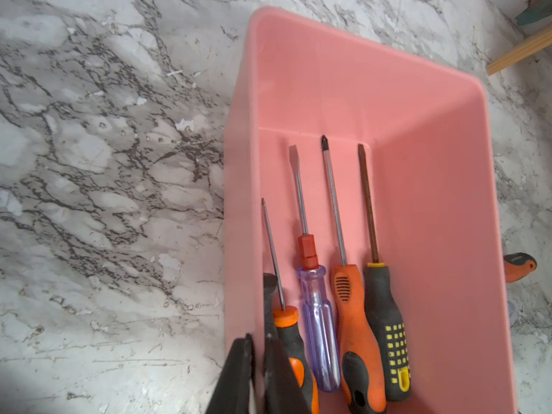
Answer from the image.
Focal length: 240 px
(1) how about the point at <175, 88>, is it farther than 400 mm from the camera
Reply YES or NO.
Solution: NO
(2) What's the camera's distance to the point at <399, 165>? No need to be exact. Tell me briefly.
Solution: Depth: 207 mm.
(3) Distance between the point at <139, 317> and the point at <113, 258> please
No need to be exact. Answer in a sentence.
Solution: I'd say 37 mm.
